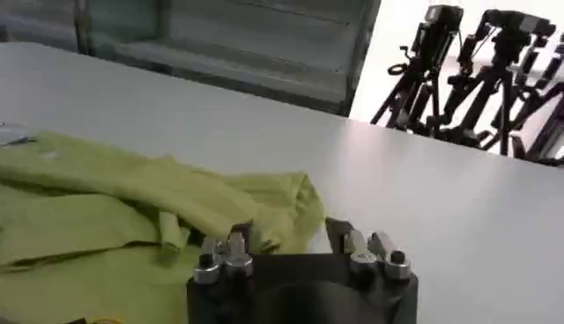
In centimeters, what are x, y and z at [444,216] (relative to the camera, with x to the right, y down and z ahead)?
(18.1, 5.5, 33.0)

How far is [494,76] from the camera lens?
1059 mm

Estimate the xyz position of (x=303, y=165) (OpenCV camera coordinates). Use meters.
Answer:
(0.023, -0.003, 0.373)

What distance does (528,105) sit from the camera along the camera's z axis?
1.172m

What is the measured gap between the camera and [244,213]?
0.248 meters

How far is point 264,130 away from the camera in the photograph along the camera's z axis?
1.471 ft

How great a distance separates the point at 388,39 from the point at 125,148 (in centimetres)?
125.5

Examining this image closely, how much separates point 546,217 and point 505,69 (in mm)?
918

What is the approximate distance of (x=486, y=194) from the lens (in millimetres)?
395

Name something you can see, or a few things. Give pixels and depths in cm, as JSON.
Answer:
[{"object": "bunched cloth", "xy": [106, 211], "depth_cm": 22.6}]

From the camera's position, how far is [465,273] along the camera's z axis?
0.255 metres

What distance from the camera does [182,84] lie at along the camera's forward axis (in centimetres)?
58.1

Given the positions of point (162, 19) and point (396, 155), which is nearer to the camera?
point (396, 155)

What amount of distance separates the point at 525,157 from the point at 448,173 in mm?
1022

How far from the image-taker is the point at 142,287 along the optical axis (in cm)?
18.7

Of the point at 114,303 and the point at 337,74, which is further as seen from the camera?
the point at 337,74

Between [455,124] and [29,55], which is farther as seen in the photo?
[455,124]

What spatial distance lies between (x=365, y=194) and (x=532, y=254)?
0.178 metres
